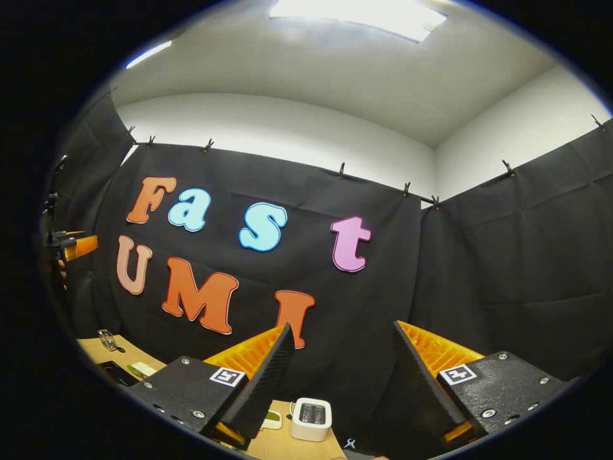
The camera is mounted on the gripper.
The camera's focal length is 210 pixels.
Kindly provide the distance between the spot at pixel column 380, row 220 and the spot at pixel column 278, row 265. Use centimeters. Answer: 48.4
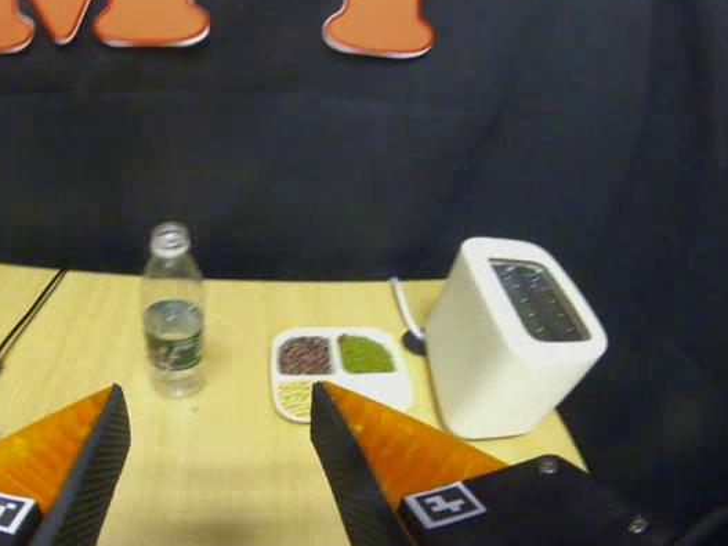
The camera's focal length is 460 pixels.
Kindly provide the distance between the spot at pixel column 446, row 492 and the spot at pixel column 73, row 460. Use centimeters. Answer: 7.9
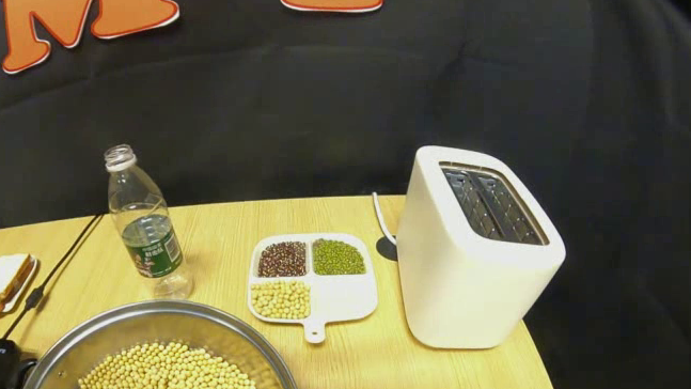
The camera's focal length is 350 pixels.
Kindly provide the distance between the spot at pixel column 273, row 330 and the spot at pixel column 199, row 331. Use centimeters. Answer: 8.7
